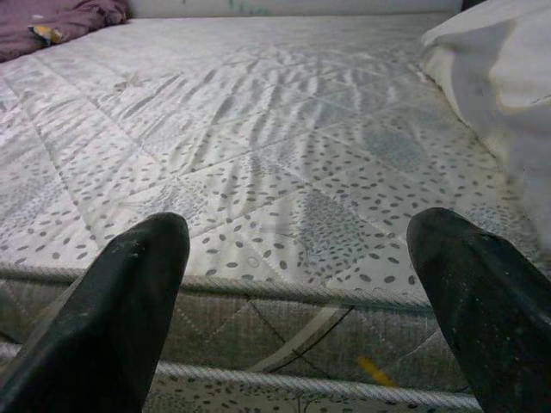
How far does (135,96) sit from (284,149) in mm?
341

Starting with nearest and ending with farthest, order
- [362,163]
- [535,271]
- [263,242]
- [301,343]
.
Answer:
1. [535,271]
2. [301,343]
3. [263,242]
4. [362,163]

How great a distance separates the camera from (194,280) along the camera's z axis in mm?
261

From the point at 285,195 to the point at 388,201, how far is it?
99 millimetres

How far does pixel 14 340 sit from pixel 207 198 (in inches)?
7.72

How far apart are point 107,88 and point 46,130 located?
19.7 centimetres

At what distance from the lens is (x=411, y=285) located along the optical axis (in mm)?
254

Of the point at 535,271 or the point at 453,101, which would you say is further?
the point at 453,101

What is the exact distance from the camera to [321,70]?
71.7cm

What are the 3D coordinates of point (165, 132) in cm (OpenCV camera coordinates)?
(-15.3, -10.1, 48.0)

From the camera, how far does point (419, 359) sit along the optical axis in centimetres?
24.5

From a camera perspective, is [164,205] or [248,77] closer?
[164,205]

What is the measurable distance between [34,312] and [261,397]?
0.628 ft

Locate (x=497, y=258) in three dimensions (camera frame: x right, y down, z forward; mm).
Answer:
(43, 10, 68)

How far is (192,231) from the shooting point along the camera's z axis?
0.31 meters

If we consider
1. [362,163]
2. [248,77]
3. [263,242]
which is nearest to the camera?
[263,242]

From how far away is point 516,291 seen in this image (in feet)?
0.20

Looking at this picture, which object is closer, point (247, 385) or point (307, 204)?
point (247, 385)

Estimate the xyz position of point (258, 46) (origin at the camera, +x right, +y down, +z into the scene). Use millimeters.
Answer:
(-49, -417, 913)

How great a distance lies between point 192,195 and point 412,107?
38.3 cm

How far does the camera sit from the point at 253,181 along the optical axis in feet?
1.22

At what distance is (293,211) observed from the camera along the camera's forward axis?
326 millimetres

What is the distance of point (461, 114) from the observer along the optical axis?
49.8 cm
